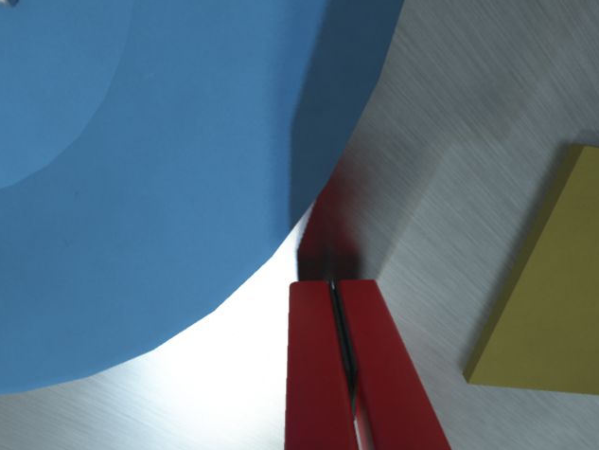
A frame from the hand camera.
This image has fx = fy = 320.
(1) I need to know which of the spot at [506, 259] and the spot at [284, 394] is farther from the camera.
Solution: The spot at [284, 394]
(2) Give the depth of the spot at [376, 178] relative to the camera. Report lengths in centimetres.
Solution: 8.9 cm
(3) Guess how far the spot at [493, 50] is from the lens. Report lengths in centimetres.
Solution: 7.7 cm
